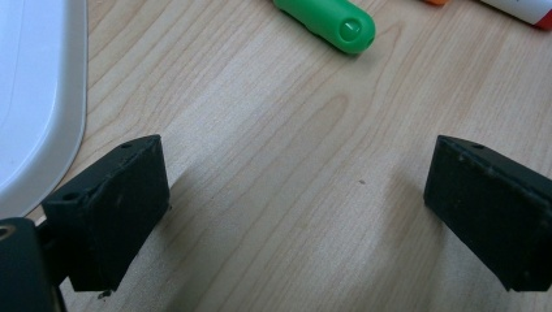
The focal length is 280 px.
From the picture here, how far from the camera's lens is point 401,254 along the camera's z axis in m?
0.090

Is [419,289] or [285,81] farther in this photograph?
[285,81]

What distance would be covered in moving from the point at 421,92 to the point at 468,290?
73 millimetres

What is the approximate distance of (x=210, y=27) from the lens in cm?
12.7

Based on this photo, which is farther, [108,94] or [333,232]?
[108,94]

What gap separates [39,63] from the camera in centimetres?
10.7

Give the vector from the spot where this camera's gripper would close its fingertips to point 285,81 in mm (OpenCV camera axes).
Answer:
(-6, -33, 4)

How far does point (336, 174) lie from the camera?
3.94 inches

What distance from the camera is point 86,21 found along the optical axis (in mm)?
128

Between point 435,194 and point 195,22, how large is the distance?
119 millimetres

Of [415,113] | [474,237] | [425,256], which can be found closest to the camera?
[474,237]

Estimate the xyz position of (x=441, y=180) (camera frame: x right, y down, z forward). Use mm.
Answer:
(46, 7, 78)

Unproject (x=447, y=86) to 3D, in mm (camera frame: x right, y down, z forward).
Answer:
(70, -29, 115)

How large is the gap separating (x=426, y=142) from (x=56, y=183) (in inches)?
5.24

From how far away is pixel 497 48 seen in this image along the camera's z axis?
12.3 centimetres

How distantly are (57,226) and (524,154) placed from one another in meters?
0.143

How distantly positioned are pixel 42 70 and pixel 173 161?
6.1cm

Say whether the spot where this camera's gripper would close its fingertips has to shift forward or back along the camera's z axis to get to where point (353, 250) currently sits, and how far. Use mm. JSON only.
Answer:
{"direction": "back", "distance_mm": 22}

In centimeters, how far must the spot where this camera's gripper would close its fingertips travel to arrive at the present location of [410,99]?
5.0

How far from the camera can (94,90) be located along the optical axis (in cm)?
11.4

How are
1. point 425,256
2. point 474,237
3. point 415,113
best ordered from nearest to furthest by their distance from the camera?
point 474,237
point 425,256
point 415,113

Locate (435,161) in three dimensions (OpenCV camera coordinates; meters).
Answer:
(0.045, 0.002, 0.080)

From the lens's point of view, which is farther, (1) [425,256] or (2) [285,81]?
(2) [285,81]

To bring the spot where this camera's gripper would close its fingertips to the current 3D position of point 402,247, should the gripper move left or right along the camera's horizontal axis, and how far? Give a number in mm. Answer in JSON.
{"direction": "right", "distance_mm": 31}

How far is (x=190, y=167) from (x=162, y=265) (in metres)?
0.034

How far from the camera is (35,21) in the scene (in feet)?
0.379

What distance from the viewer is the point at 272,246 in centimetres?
9.0
